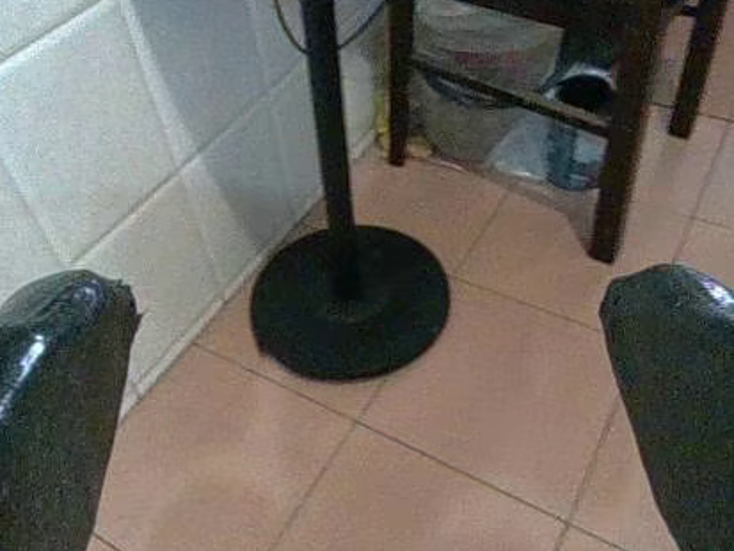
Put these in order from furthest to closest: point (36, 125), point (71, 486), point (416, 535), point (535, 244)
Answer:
point (535, 244)
point (416, 535)
point (36, 125)
point (71, 486)

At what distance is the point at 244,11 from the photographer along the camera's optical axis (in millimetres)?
864

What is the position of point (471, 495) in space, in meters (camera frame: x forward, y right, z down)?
(0.842, 0.122, 0.254)

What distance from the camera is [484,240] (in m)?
1.081

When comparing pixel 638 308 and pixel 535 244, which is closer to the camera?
pixel 638 308

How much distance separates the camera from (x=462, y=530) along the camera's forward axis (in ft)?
2.684

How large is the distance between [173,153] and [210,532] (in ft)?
1.465

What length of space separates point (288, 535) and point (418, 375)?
25.5 centimetres

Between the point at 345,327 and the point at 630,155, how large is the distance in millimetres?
426

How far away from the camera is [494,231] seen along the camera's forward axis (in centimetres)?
109.2

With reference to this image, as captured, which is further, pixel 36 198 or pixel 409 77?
pixel 409 77

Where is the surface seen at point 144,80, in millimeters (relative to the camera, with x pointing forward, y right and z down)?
(773, -241, -211)

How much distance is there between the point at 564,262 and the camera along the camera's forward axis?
1039 millimetres

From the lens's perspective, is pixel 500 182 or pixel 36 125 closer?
pixel 36 125

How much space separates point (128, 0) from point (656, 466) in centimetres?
75.0

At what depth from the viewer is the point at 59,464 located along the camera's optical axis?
75 millimetres

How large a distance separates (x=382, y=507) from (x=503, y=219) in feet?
1.584

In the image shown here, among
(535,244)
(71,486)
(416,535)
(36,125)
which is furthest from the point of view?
(535,244)

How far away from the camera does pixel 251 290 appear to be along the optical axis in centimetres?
105.5

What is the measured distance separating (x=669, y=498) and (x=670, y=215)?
109.4 cm

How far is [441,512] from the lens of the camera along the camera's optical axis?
0.833m

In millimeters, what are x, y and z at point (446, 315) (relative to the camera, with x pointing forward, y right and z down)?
(980, 108, 53)

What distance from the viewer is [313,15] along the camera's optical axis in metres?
0.720
